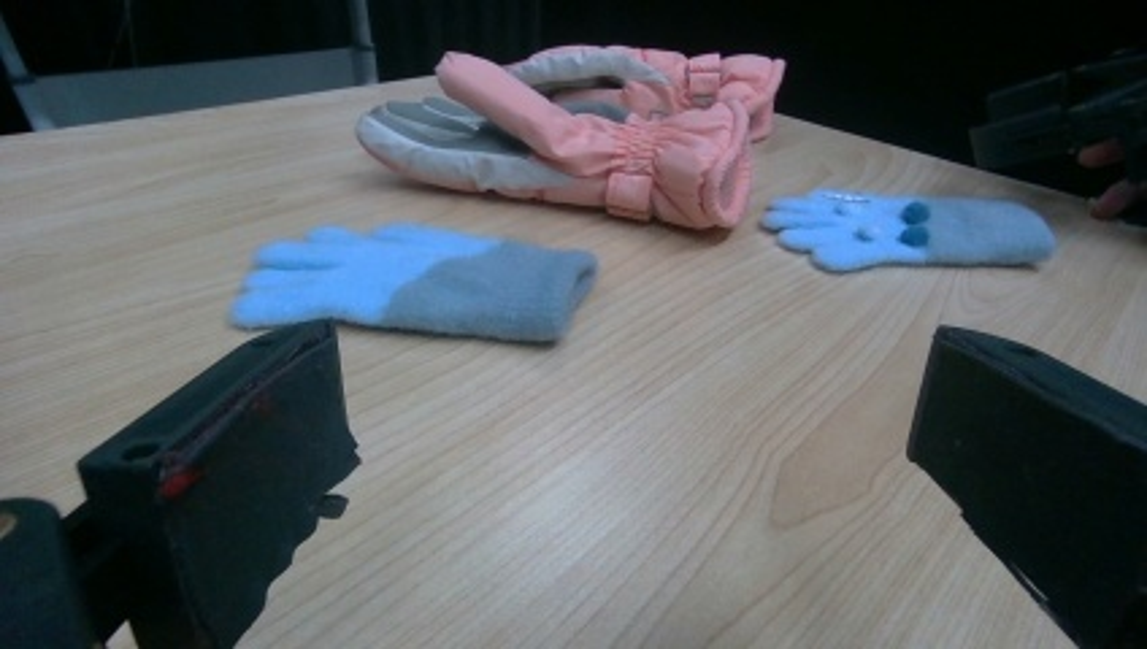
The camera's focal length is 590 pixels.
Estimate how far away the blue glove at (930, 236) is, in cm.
27.4
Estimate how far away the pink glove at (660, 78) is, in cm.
40.5
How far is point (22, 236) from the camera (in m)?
0.260
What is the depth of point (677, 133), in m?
0.289
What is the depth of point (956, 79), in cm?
45.9
